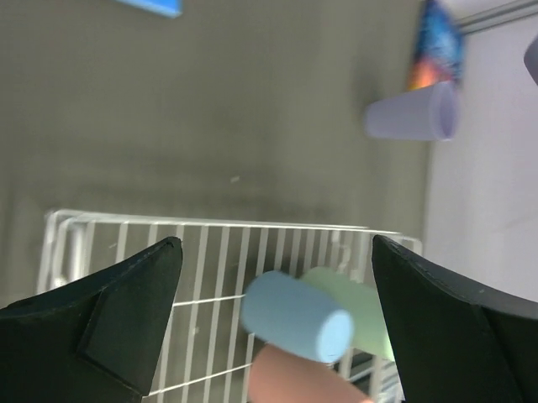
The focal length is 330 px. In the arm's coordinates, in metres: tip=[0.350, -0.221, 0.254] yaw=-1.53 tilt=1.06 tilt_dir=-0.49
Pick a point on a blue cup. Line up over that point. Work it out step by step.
Blue cup: at (294, 316)
Where the gripper would land: (122, 219)
Gap right in the image ≈ 0.125 m
Gap up in the image ≈ -0.096 m
Image right, in the arm's axes = (cos(yaw), sin(yaw)) = (cos(-1.53), sin(-1.53)) = (0.041, -0.999)
Image up, in the arm's axes = (-sin(yaw), cos(yaw)) = (0.999, 0.041)
Move = gap right * image right + gap up * image up = 0.125 * (0.041, -0.999) + (-0.096) * (0.999, 0.041) = (-0.091, -0.129) m
Goal = tip + move = (0.350, -0.221) + (-0.091, -0.129) = (0.259, -0.350) m
Length of the move = sqrt((-0.091)^2 + (-0.129)^2) = 0.158 m
Lined up before moving (within 0.02 m)? 0.158 >= 0.02, so no
